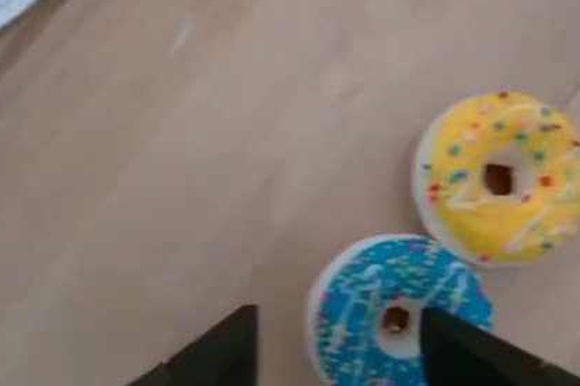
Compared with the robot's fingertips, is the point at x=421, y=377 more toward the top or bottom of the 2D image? Bottom.
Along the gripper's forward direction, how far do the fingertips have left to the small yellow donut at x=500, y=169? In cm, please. Approx. 2.9 centimetres.
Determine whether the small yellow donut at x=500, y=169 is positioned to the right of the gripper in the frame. Yes.
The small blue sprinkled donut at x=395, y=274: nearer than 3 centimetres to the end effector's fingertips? Yes.
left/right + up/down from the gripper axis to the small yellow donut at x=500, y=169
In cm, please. Right: 4.5 centimetres and up: 3.4 centimetres.
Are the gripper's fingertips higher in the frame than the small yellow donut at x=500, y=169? No.
